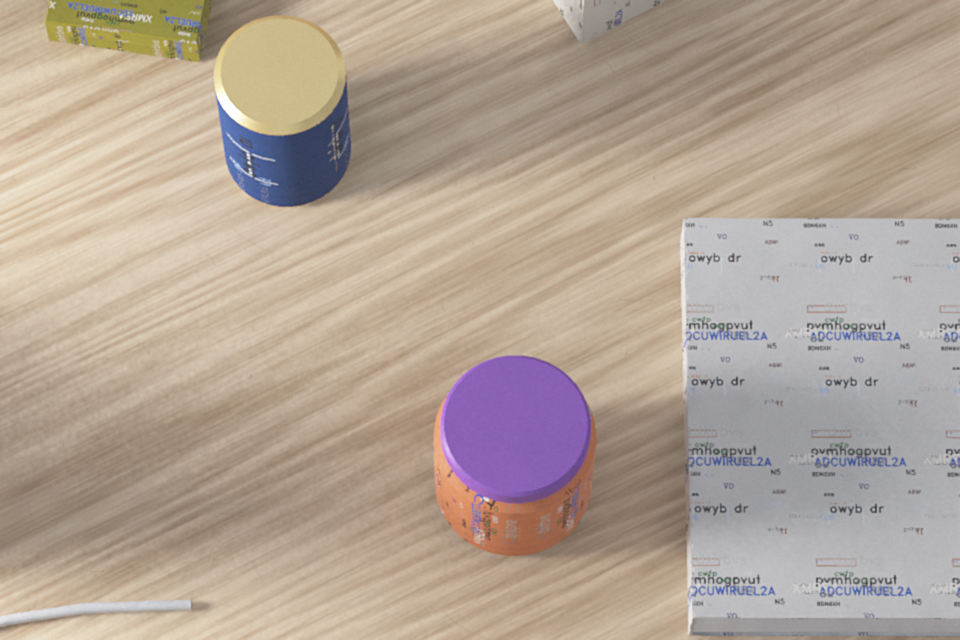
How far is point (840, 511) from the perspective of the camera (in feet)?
6.501

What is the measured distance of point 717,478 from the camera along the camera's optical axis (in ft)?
6.523

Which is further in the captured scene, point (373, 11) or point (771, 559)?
point (373, 11)

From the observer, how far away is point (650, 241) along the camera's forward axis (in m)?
2.079

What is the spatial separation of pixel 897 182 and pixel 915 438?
0.175 meters

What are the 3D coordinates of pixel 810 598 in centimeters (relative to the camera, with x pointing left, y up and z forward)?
(-18.2, -15.3, 196.3)

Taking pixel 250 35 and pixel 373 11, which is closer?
pixel 250 35

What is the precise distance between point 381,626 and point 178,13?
1.274 feet

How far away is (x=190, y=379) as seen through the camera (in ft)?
6.711

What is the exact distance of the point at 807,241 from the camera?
2.041 metres

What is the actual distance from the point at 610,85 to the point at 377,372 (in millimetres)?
227

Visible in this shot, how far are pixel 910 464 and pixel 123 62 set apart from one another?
0.524m

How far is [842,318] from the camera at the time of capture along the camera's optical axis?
6.641ft

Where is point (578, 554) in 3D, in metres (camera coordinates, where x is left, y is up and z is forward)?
(-0.055, -0.132, 2.008)

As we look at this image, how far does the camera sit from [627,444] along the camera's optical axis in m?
2.032

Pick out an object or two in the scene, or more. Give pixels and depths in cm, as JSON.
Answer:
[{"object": "jar", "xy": [514, 455], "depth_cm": 192.3}]

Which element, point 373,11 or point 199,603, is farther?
point 373,11

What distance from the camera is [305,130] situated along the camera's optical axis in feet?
6.523
